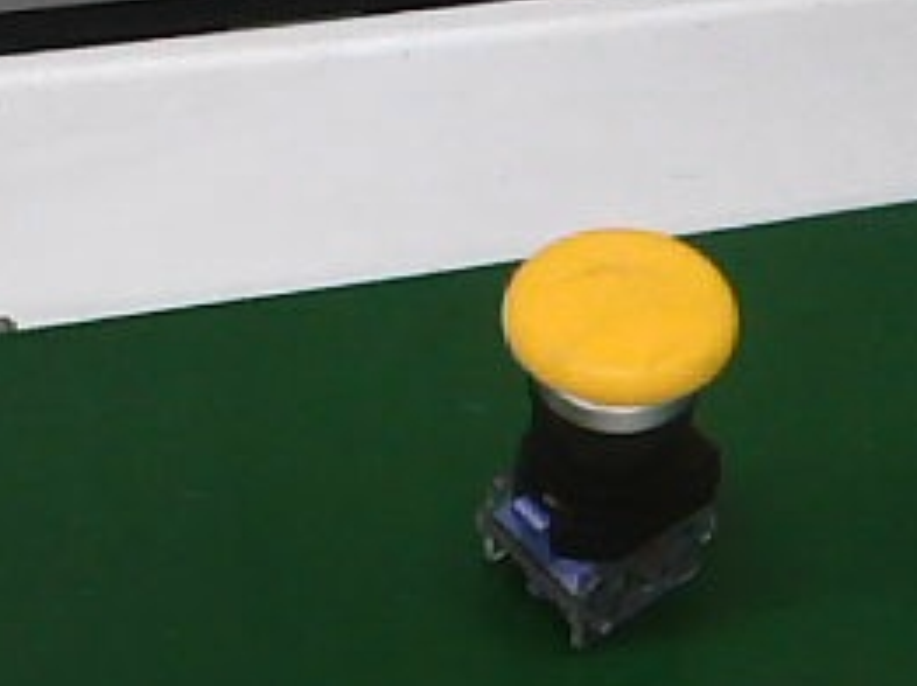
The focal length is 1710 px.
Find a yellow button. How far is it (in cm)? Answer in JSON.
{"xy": [621, 316], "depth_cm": 27.0}
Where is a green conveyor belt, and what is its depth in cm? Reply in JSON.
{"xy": [43, 638], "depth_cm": 32.9}
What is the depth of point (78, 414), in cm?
36.1
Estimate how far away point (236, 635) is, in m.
0.329
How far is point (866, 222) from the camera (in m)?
0.392
